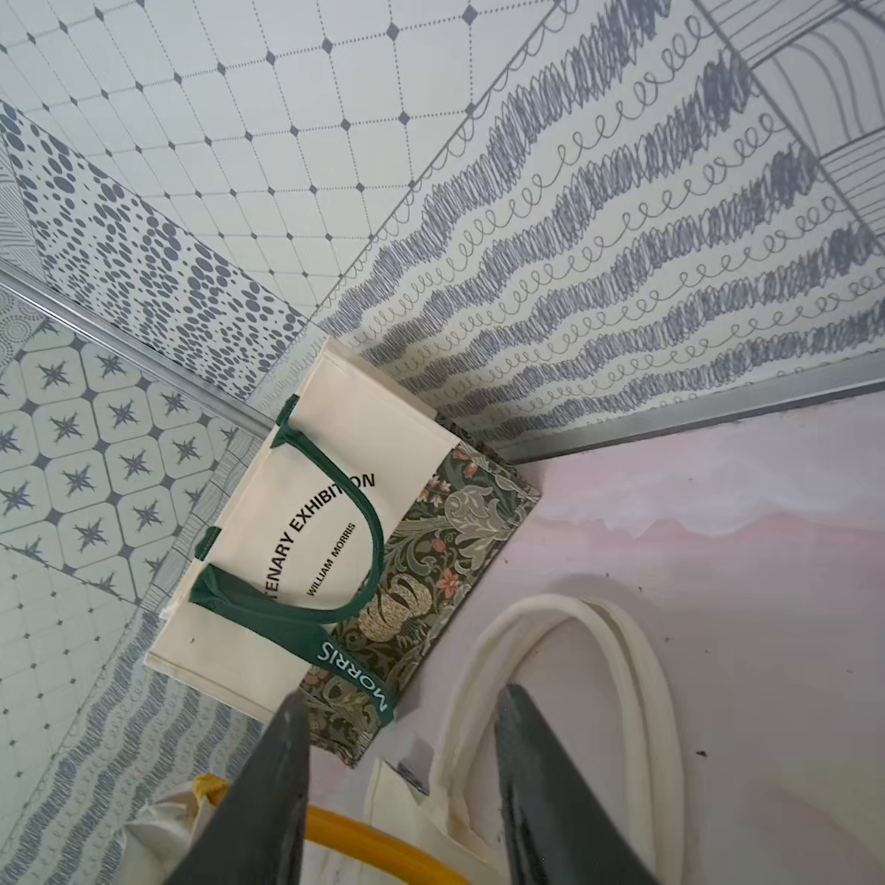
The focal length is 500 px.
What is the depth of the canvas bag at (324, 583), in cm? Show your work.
True size ≈ 34.5 cm
Opposite edges: (240, 710), (436, 414)
Size in pixels = √((436 - 240)² + (710 - 414)²) = 355 px
Depth = focal length · true size / size in pixels = 500 · 34.5 / 355 = 48.6 cm
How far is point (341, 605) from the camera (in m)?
0.51
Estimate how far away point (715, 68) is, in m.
0.22
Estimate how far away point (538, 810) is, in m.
0.07
